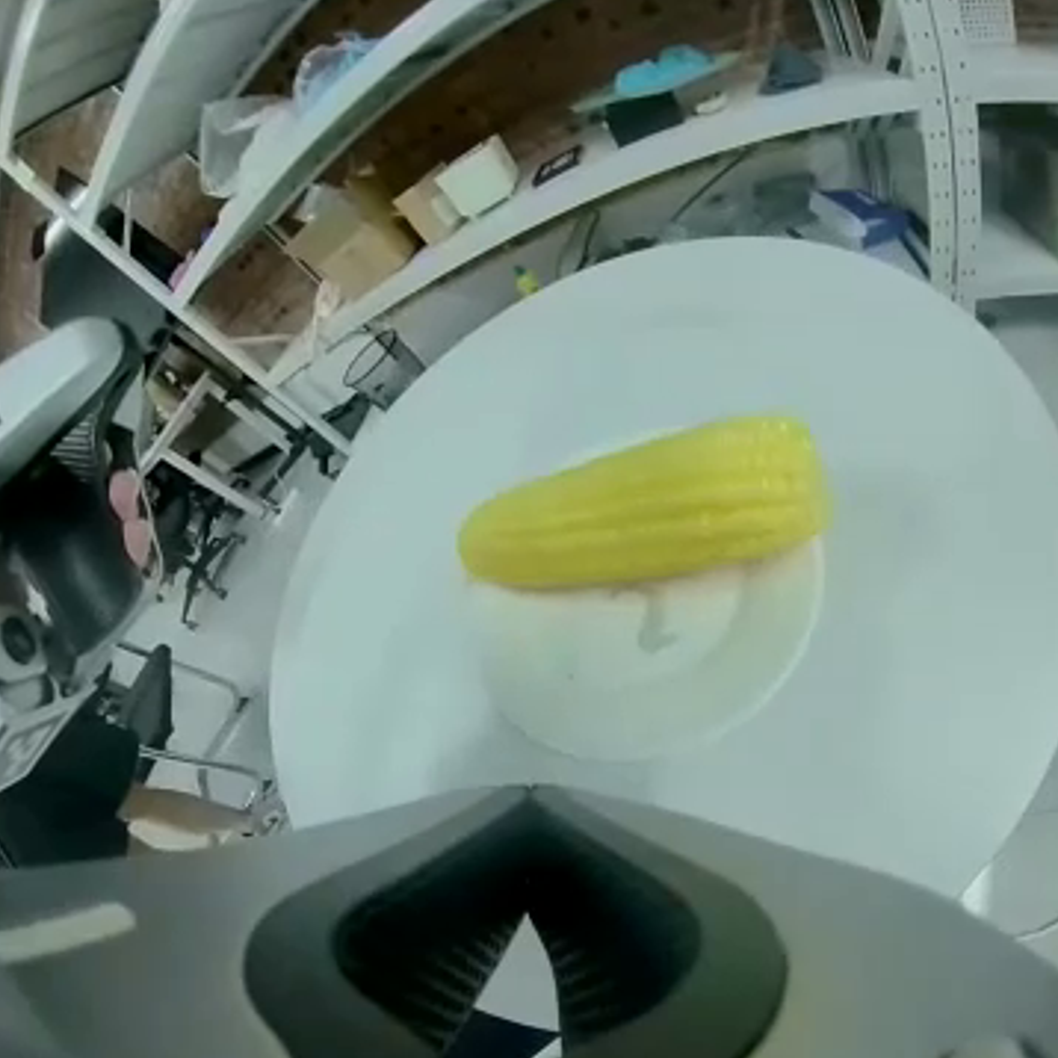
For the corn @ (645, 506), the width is 5.3 cm.
